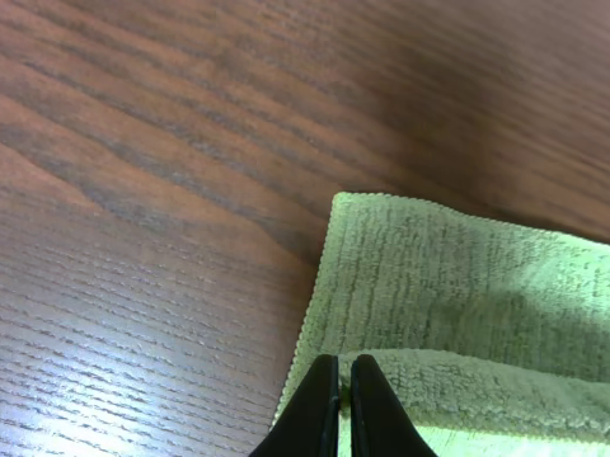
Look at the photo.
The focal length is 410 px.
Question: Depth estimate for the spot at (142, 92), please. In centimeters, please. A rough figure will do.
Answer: 16 centimeters

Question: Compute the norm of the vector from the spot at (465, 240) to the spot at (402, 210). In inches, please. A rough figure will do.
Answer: 1 inch

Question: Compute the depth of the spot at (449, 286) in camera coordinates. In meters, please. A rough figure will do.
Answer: 0.16 meters

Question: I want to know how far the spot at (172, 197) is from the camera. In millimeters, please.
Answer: 159 millimeters

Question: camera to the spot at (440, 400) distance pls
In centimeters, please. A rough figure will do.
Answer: 15 centimeters

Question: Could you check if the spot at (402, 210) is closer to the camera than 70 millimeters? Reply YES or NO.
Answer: NO

